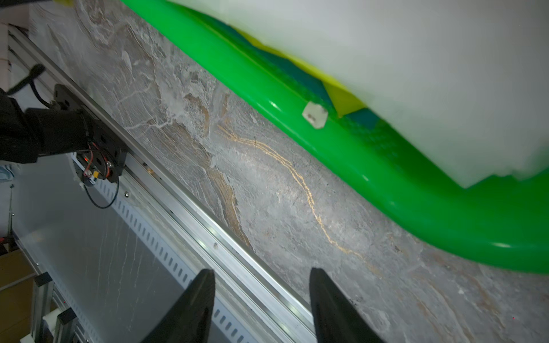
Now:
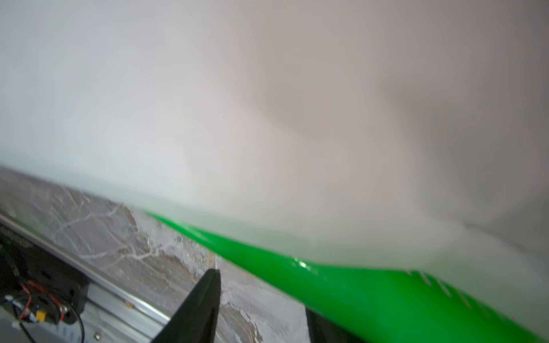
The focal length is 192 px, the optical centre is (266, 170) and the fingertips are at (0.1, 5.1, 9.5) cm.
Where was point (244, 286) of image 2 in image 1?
[227, 149]
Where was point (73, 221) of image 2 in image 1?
[124, 98]
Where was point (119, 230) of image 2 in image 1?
[150, 103]
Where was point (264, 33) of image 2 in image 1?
out of view
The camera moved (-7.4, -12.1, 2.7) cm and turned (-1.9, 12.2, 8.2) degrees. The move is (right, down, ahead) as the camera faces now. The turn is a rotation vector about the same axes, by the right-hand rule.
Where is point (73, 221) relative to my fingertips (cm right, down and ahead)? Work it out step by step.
In image 1: (124, 98)
Lens distortion: small, but non-square pixels can throw off triangulation
Depth: about 19.9 cm
Right of the camera: about -20.0 cm
Down from the camera: about 5.0 cm
From the fingertips = (right, down, depth) - fingertips = (-20.0, 5.0, 19.9) - (0.1, 5.1, 9.5) = (-20.1, -0.1, 10.4) cm
Would the fingertips close on that exact spot? no
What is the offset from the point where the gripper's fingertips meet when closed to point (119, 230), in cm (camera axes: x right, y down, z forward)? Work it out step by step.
In image 1: (150, 103)
Lens distortion: small, but non-square pixels can throw off triangulation
Depth: about 19.2 cm
Right of the camera: about -14.6 cm
Down from the camera: about 5.6 cm
From the fingertips = (right, down, depth) - fingertips = (-14.6, 5.6, 19.2) - (0.1, 5.1, 9.5) = (-14.7, 0.5, 9.7) cm
Would the fingertips close on that exact spot? no
